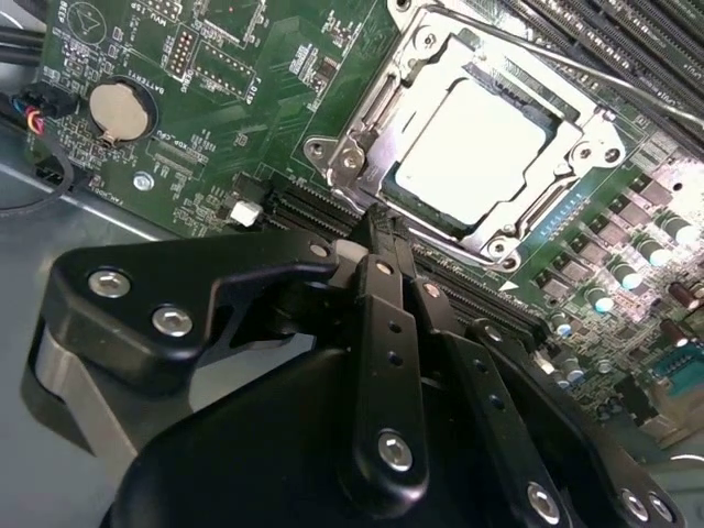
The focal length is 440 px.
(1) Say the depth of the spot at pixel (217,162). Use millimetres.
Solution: The spot at pixel (217,162) lies at roughly 165 millimetres from the camera.
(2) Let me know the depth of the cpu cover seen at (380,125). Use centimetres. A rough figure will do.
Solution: From the lens, the cpu cover seen at (380,125) is about 15 centimetres away.
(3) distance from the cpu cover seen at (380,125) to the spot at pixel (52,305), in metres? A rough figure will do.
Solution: The distance separating the cpu cover seen at (380,125) and the spot at pixel (52,305) is roughly 0.11 metres.
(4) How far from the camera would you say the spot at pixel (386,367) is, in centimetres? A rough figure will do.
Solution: From where the picture was taken, the spot at pixel (386,367) is about 8 centimetres away.
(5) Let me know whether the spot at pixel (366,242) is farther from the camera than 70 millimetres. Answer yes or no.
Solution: yes
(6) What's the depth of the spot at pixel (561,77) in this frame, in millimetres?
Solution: The distance from the camera to the spot at pixel (561,77) is 145 millimetres.
